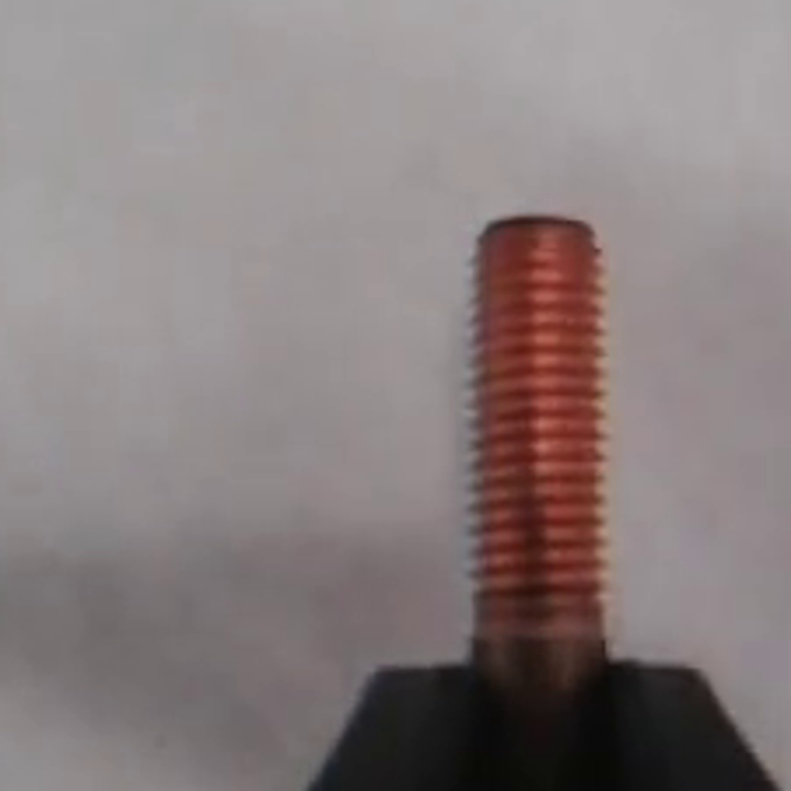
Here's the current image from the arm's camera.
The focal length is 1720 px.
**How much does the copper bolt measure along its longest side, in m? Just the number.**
0.027

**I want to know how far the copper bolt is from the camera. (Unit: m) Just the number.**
0.110

